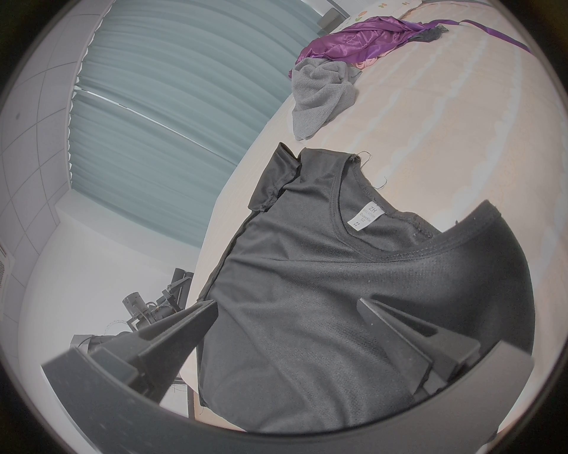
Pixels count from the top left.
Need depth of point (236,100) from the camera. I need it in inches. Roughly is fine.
43 in
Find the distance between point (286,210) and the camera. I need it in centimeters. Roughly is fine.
25 cm
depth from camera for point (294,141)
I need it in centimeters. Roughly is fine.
36 cm
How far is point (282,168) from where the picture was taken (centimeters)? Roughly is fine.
27 cm
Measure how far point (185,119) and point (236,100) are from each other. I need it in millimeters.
532 mm
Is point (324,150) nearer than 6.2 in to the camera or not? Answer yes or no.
no
